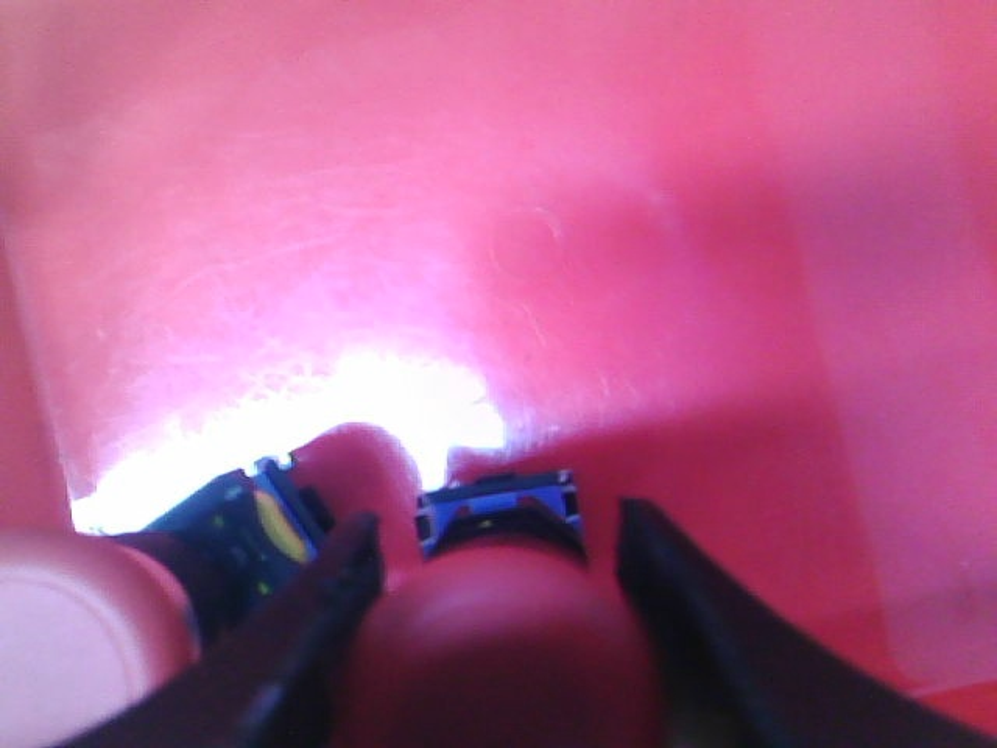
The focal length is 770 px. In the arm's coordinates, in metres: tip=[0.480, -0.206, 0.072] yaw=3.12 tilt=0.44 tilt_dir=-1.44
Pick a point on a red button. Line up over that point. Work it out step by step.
Red button: at (499, 625)
Going straight down, the gripper lands at: (512, 566)
Gap right in the image ≈ 0.001 m
Gap up in the image ≈ 0.001 m
Image right, in the arm's axes = (cos(yaw), sin(yaw)) = (cos(3.12), sin(3.12)) = (-1.000, 0.022)
Image up, in the arm's axes = (-sin(yaw), cos(yaw)) = (-0.022, -1.000)
Move = gap right · image right + gap up · image up = 0.001 · (-1.000, 0.022) + 0.001 · (-0.022, -1.000) = (-0.001, -0.001) m
Target = tip + move = (0.480, -0.206) + (-0.001, -0.001) = (0.479, -0.207) m
Length of the move = √((-0.001)² + (-0.001)²) = 0.001 m
Lined up before the move (within 0.02 m)? 0.001 < 0.02, so yes
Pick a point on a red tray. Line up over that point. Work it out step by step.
Red tray: at (623, 234)
Going straight down, the gripper lands at: (512, 566)
Gap right in the image ≈ 0.022 m
Gap up in the image ≈ 0.060 m
Image right, in the arm's axes = (cos(yaw), sin(yaw)) = (cos(3.12), sin(3.12)) = (-1.000, 0.022)
Image up, in the arm's axes = (-sin(yaw), cos(yaw)) = (-0.022, -1.000)
Move = gap right · image right + gap up · image up = 0.022 · (-1.000, 0.022) + 0.060 · (-0.022, -1.000) = (-0.023, -0.060) m
Target = tip + move = (0.480, -0.206) + (-0.023, -0.060) = (0.457, -0.266) m
Length of the move = √((-0.023)² + (-0.060)²) = 0.064 m
Lined up before the move (within 0.02 m)? 0.064 ≥ 0.02, so no
